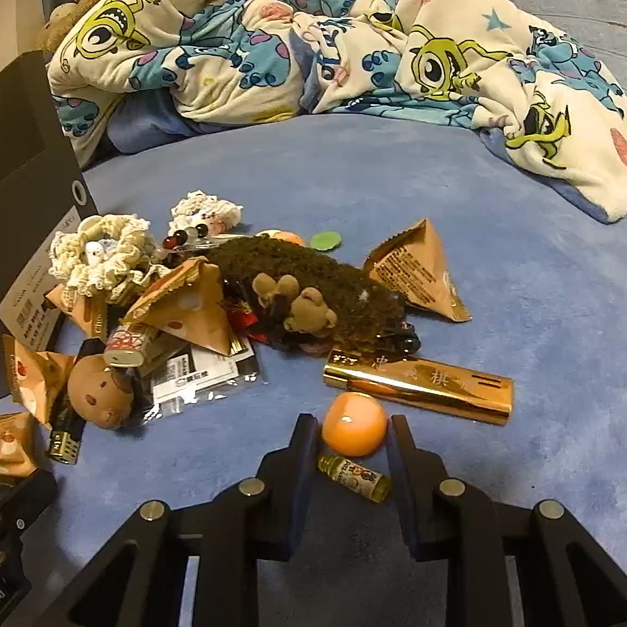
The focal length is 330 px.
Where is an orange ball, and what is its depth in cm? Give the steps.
Position in the image: (355, 423)
Endpoints: (347, 456), (362, 394)
Apparent size = √((362 - 347)² + (456 - 394)²) = 64 px
True size ≈ 2.4 cm
Depth = focal length · true size / apparent size = 330 · 2.4 / 64 = 12.4 cm
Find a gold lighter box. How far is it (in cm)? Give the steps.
Position in the image: (419, 387)
Endpoints: (414, 407), (424, 359)
Apparent size = √((424 - 414)² + (407 - 359)²) = 49 px
True size ≈ 2.0 cm
Depth = focal length · true size / apparent size = 330 · 2.0 / 49 = 13.5 cm
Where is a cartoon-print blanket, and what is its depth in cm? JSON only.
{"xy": [335, 54], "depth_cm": 44.2}
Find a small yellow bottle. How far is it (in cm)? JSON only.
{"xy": [355, 476], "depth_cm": 10.9}
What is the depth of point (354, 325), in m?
0.127
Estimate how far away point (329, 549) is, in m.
0.098
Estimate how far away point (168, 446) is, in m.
0.125
